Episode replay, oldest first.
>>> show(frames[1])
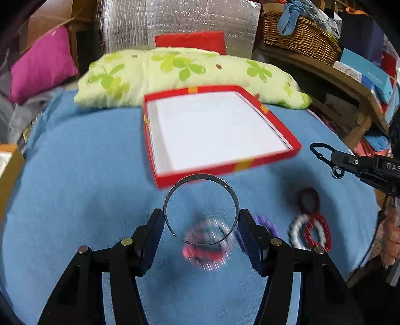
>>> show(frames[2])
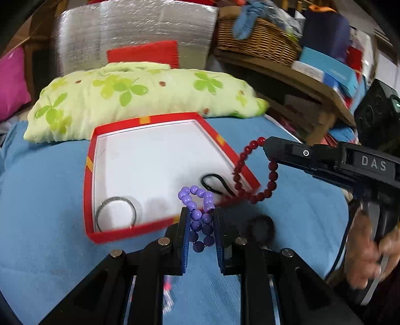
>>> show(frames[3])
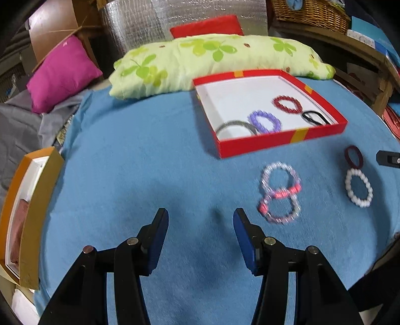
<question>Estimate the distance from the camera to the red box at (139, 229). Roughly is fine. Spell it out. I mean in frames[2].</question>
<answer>seventeen centimetres</answer>
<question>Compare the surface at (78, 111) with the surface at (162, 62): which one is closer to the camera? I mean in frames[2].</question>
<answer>the surface at (78, 111)</answer>
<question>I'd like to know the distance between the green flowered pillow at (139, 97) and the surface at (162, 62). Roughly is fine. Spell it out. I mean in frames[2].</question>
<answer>fifty-seven centimetres</answer>
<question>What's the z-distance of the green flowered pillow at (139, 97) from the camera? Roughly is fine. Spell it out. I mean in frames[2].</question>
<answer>thirty-four centimetres</answer>
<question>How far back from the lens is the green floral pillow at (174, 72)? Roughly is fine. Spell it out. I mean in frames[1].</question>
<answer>thirty-five centimetres</answer>
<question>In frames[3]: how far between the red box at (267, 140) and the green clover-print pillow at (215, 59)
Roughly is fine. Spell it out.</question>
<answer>thirty centimetres</answer>
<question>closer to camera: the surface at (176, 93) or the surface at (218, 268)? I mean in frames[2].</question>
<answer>the surface at (218, 268)</answer>
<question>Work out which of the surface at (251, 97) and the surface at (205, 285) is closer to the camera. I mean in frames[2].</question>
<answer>the surface at (205, 285)</answer>
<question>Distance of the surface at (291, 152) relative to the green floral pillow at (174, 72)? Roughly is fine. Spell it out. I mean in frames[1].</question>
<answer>thirty-three centimetres</answer>
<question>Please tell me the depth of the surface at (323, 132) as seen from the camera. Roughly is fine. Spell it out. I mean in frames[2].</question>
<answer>fifty-four centimetres</answer>
